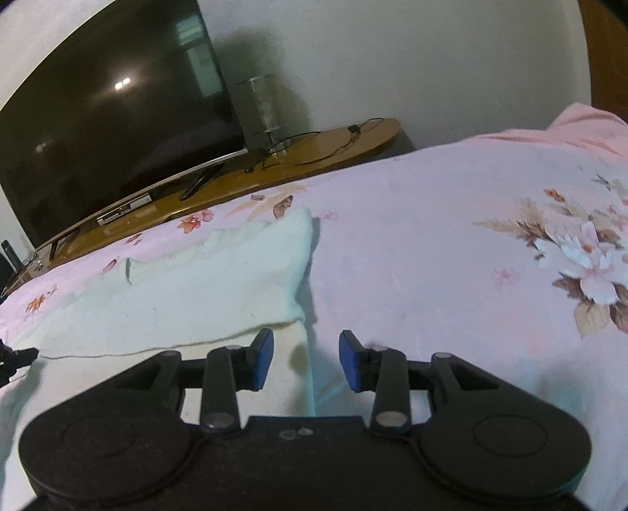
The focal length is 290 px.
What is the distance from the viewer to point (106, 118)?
0.69 meters

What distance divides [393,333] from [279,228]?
185 millimetres

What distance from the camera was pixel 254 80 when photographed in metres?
0.79

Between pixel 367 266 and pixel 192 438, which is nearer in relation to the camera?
pixel 192 438

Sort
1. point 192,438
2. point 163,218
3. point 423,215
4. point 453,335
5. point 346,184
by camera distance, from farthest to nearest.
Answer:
point 163,218
point 346,184
point 423,215
point 453,335
point 192,438

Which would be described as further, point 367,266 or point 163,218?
point 163,218

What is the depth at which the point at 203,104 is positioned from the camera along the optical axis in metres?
0.73

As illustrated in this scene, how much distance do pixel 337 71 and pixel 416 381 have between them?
1.09 metres

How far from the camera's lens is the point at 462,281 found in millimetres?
197

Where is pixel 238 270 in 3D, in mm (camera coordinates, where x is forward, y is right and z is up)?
(278, -68, -3)

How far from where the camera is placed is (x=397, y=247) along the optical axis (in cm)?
24.9

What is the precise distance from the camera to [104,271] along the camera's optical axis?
38.5 cm

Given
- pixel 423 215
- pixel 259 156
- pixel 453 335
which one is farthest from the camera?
pixel 259 156

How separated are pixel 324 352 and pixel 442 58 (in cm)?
117.9

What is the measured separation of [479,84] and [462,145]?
82.2cm

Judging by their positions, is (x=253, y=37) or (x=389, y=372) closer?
(x=389, y=372)

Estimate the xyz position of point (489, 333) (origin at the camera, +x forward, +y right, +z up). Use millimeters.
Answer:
(157, 117, -43)

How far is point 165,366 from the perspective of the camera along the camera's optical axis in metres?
0.08

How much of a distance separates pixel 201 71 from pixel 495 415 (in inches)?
36.52

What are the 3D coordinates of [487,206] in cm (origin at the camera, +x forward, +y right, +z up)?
(26.0, 19.0, 6.3)

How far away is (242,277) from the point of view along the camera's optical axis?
0.875 feet

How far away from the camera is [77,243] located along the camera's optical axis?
2.973 ft

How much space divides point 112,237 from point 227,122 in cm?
53.2
